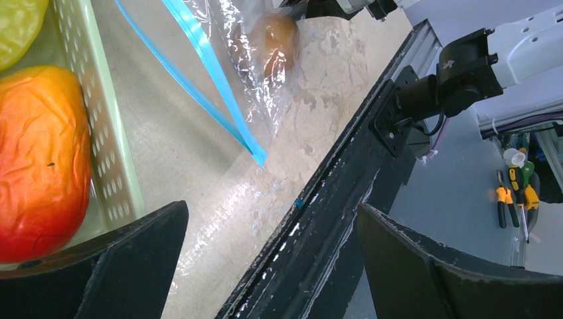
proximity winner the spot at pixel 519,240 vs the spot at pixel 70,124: spot at pixel 70,124
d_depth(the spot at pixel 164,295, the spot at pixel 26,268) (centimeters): 5.3
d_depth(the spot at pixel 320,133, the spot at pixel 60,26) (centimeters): 16.7
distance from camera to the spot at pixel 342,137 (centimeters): 38.7
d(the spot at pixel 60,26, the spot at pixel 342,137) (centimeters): 30.8
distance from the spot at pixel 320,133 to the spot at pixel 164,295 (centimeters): 27.7
